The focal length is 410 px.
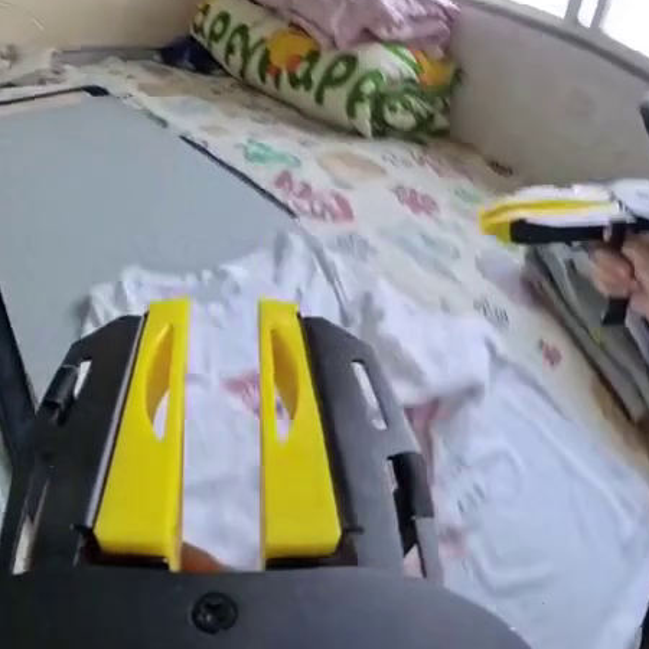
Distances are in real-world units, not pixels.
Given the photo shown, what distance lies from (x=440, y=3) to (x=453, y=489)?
5.719 ft

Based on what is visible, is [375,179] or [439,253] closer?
[439,253]

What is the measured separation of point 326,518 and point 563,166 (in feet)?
6.14

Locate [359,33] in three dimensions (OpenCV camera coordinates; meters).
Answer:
(0.181, -1.036, 1.257)

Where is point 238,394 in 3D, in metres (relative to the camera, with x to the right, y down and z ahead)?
(-0.096, 0.080, 0.453)

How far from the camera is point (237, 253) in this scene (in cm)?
63.8

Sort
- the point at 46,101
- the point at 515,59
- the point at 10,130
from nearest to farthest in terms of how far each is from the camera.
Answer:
the point at 10,130 → the point at 46,101 → the point at 515,59

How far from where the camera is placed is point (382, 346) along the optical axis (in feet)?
1.79

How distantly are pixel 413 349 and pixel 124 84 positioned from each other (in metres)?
1.49

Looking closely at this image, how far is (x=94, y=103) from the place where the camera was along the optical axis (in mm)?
1044

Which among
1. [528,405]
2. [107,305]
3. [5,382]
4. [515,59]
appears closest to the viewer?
[5,382]

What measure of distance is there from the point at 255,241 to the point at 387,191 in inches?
20.88

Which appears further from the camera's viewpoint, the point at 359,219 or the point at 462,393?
the point at 359,219

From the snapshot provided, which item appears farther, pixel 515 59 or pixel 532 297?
pixel 515 59

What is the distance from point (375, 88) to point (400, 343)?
1.12m

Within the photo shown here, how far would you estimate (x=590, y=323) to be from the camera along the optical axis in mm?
764

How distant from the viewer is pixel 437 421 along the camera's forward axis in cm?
50.9

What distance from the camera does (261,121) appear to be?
49.48 inches

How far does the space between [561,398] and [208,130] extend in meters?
1.10

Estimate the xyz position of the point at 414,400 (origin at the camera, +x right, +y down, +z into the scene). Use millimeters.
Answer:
(117, 96, 520)

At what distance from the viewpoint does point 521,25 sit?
1358 mm

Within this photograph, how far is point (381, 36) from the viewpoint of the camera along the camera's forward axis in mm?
1273

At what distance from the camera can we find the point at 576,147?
142.5cm
